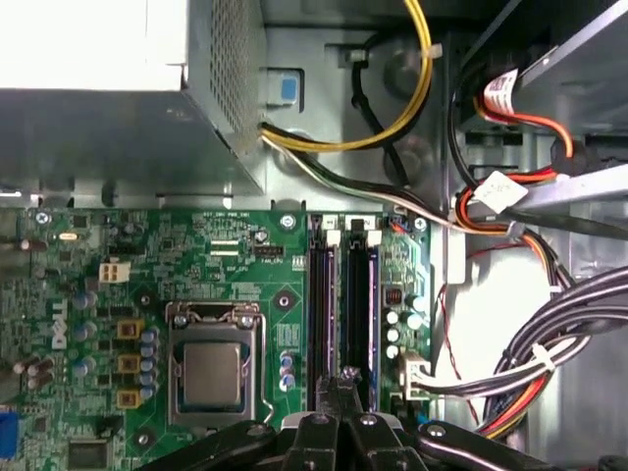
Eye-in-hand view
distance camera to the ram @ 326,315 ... 20.8 cm
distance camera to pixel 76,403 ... 20.8 cm
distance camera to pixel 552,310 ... 16.4 cm
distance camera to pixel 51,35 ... 7.1 cm
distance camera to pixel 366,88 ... 22.6 cm
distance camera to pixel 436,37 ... 22.3 cm
